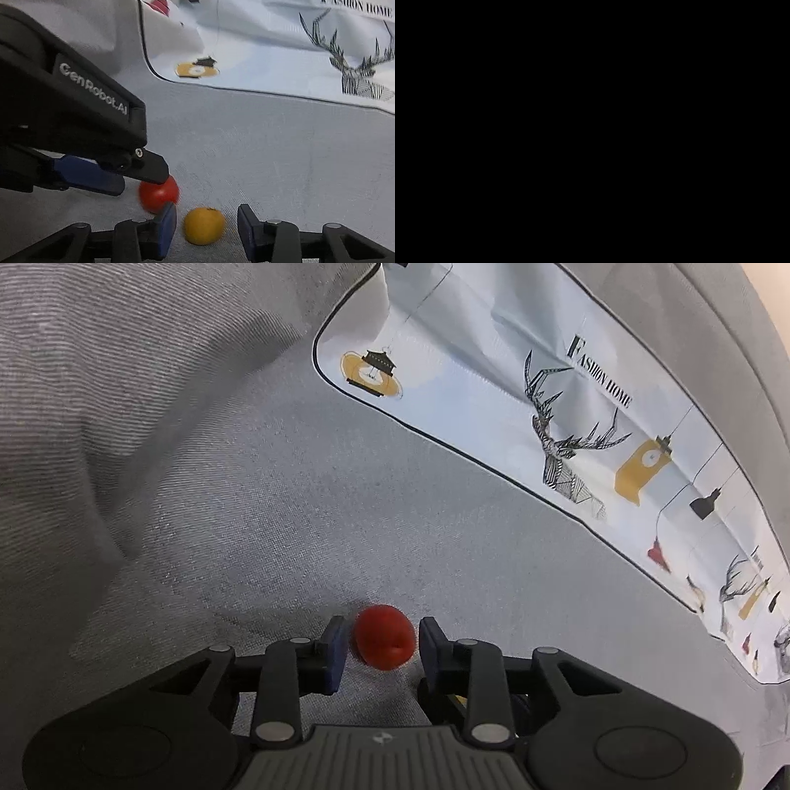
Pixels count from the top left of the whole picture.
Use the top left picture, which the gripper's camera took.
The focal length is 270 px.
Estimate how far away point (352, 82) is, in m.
0.348
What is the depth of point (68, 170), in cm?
14.8
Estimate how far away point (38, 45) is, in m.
0.063
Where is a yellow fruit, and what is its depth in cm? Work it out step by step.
Location: (204, 226)
Endpoints: (182, 226), (225, 226)
Size in the image = 225 - 182 = 43 px
True size ≈ 2.9 cm
Distance = focal length · true size / size in the image = 270 · 2.9 / 43 = 18.2 cm
